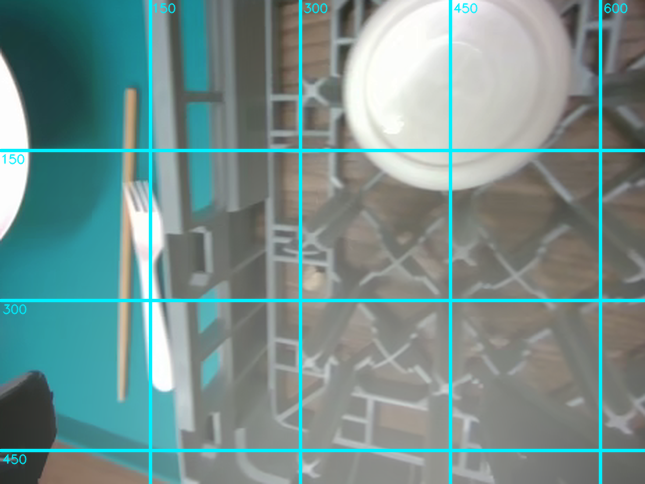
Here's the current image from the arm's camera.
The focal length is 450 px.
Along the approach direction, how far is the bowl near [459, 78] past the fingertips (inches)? About 2.0 inches along the axis.
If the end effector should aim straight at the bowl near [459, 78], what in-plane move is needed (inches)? That's 1.9 inches right and 2.3 inches up.
